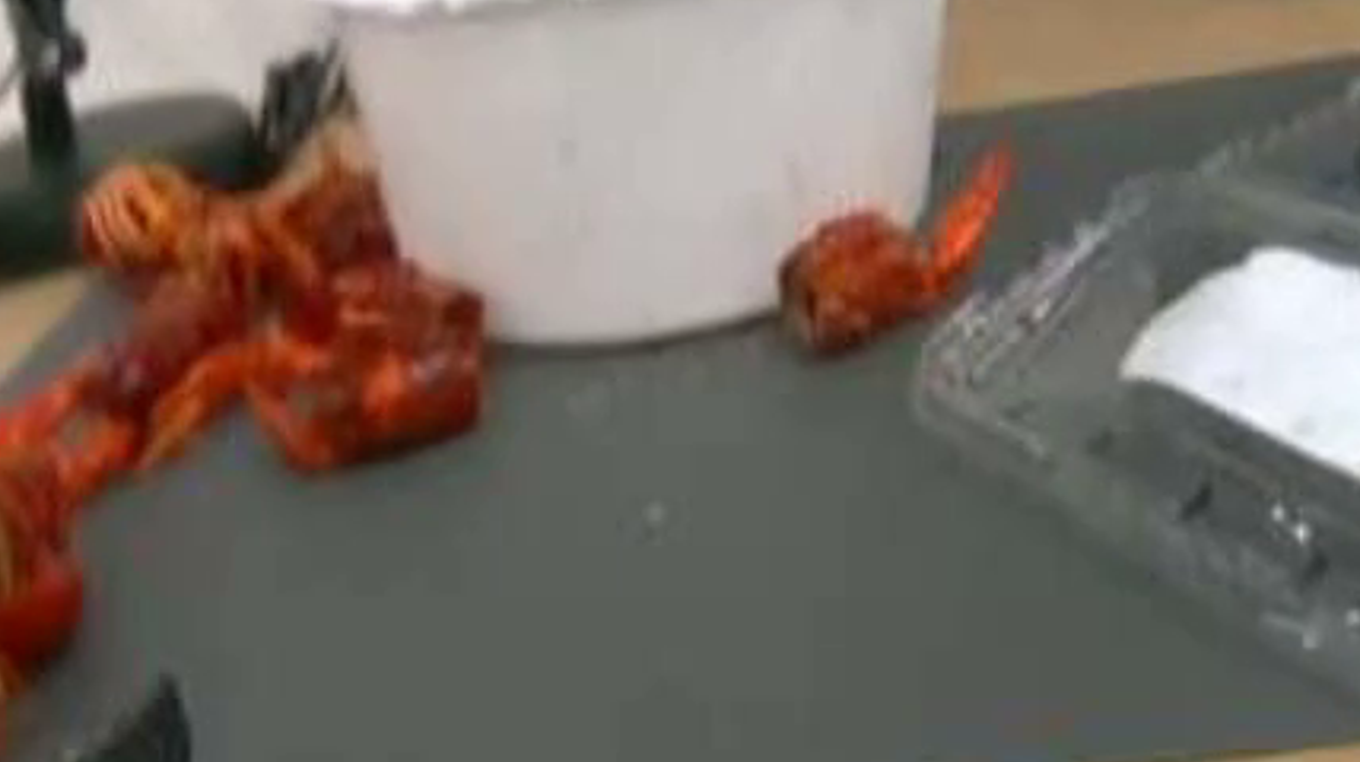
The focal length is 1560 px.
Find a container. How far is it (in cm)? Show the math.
Position in the image: (633, 65)
Opposite edges: (374, 140), (938, 46)
Span in pixels = √((938 − 374)² + (140 − 46)²) = 572 px
True span ≈ 17.8 cm
Depth = focal length × true span / span in pixels = 1560 × 17.8 / 572 = 48.5 cm
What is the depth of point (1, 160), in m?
0.715
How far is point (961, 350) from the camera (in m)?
0.429
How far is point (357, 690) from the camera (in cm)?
35.1
